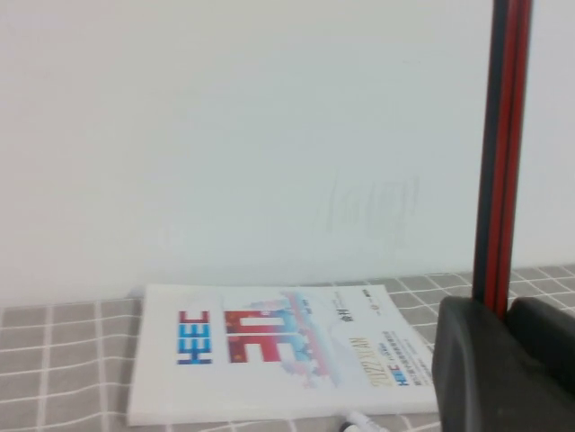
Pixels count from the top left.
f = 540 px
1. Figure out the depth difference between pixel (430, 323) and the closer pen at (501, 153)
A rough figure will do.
approx. 53 cm
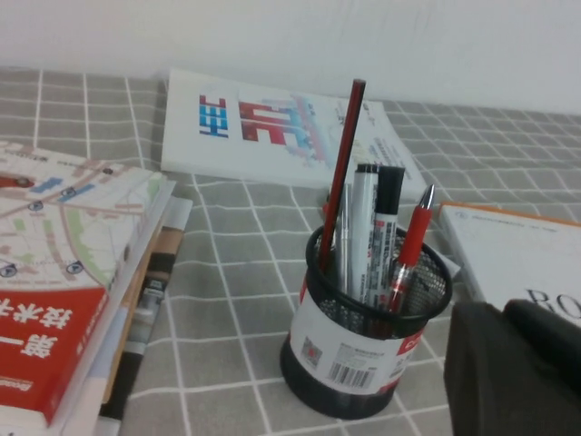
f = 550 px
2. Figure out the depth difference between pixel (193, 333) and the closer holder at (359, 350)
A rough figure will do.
approx. 7 cm
